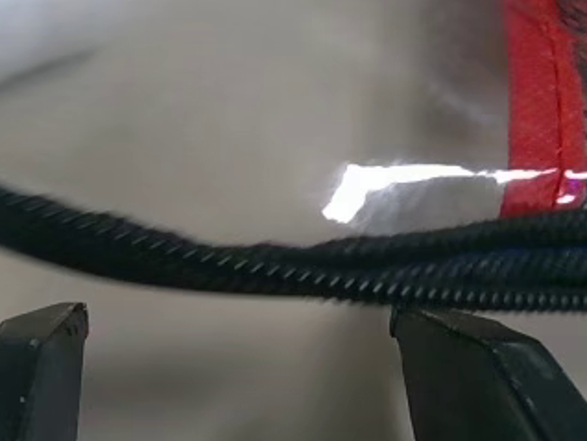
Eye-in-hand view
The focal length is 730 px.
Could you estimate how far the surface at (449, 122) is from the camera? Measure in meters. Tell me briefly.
The depth is 0.140 m.
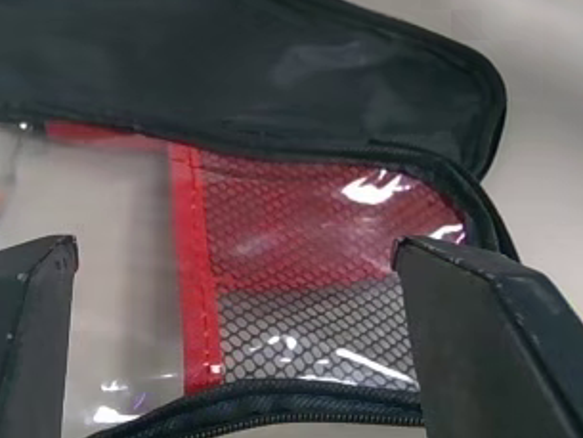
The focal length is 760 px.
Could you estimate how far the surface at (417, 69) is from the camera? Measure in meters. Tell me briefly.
The depth is 0.370 m.
